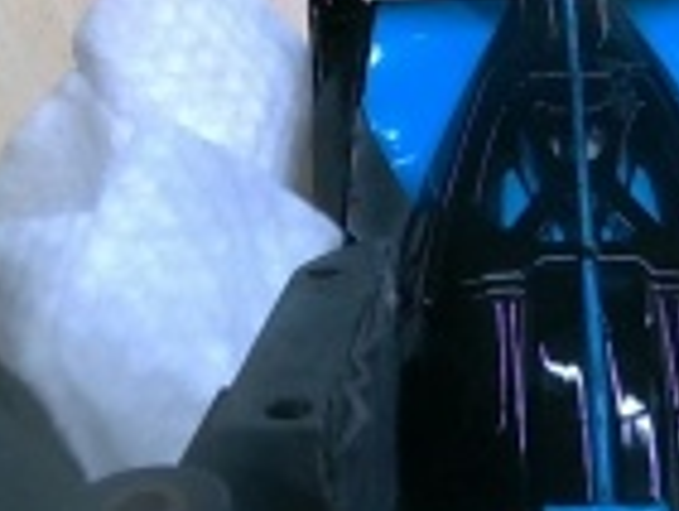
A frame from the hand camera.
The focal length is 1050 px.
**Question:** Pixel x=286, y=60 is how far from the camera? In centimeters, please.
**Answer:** 14.5 centimeters

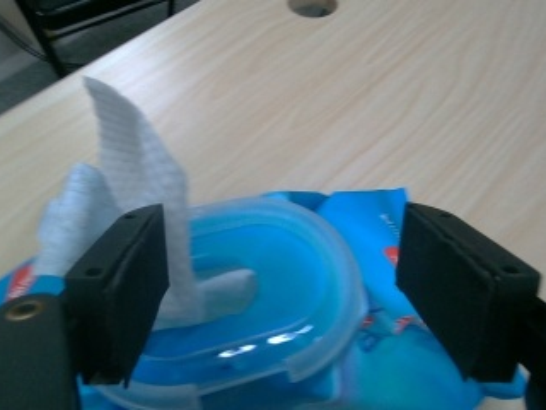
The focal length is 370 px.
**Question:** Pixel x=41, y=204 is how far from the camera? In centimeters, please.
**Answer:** 23.8 centimeters

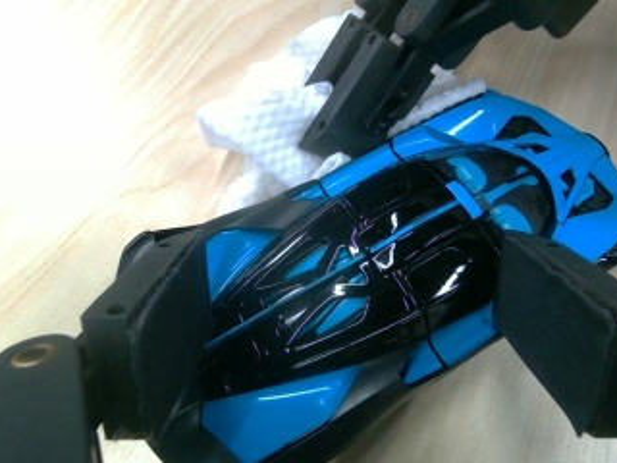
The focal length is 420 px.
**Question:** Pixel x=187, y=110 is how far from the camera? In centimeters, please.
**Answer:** 16.6 centimeters

